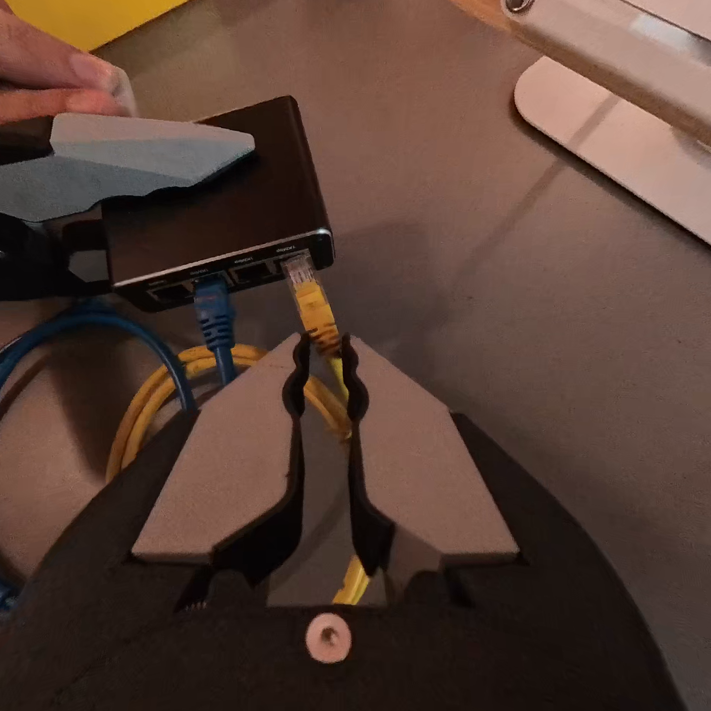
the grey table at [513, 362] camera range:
20.3 centimeters
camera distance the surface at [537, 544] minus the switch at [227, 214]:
-7.3 centimeters
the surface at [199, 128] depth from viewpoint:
13.5 centimeters
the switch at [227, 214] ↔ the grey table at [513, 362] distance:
15.3 centimeters
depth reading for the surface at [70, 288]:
18.8 centimeters
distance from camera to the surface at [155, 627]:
4.7 centimeters
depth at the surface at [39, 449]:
19.6 centimeters
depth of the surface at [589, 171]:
23.7 centimeters
